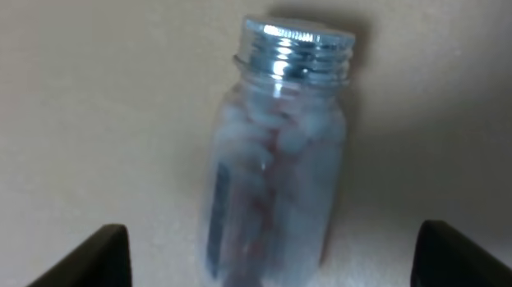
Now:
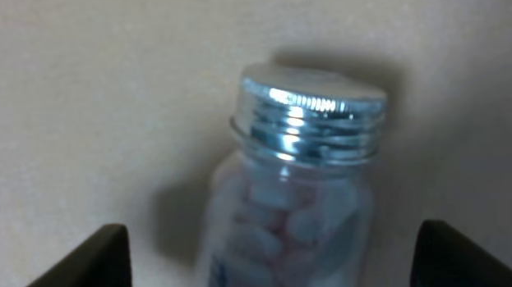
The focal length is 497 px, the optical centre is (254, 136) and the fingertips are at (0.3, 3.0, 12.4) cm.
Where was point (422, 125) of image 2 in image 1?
[387, 66]
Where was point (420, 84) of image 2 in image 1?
[385, 35]
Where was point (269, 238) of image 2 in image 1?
[263, 147]
